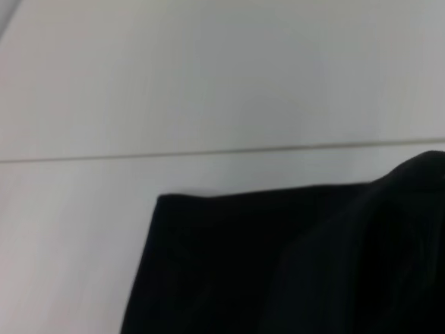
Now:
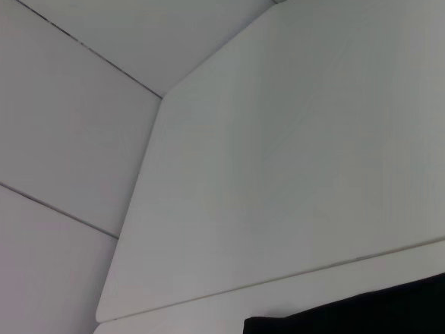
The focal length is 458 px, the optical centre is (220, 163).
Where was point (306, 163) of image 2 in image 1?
[265, 27]
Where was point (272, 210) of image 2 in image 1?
[210, 75]
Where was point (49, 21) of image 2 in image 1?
out of view
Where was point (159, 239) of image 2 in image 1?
[44, 82]
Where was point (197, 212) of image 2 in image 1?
[104, 58]
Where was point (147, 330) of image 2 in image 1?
[13, 186]
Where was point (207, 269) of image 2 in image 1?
[109, 129]
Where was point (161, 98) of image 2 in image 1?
out of view
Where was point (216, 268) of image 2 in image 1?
[122, 129]
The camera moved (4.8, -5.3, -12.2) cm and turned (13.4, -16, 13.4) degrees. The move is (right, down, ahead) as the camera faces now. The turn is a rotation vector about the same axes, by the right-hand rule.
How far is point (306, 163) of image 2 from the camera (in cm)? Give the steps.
In image 1: (265, 27)
Lens distortion: small
Without the rotation = (265, 27) rotated by (-13.4, 16, -13.4) degrees = (374, 111)
Shift in x = 374 - 306 = 68 px
Pixels from centre = 374 - 220 = 154 px
Depth = (focal length · move right - pixels from centre · move ahead) / shift = (458 · 4.8 - 154 · (-12.2)) / 68 = (2198.4 - (-1878.8)) / 68 = 4077.2 / 68 = 60.0 cm
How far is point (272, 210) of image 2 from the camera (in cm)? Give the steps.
In image 1: (210, 75)
Lens distortion: small
Without the rotation = (210, 75) rotated by (-13.4, 16, -13.4) degrees = (331, 171)
Shift in x = 331 - 272 = 59 px
Pixels from centre = 331 - 220 = 111 px
Depth = (focal length · move right - pixels from centre · move ahead) / shift = (458 · 4.8 - 111 · (-12.2)) / 59 = (2198.4 - (-1354.2)) / 59 = 3552.6 / 59 = 60.2 cm
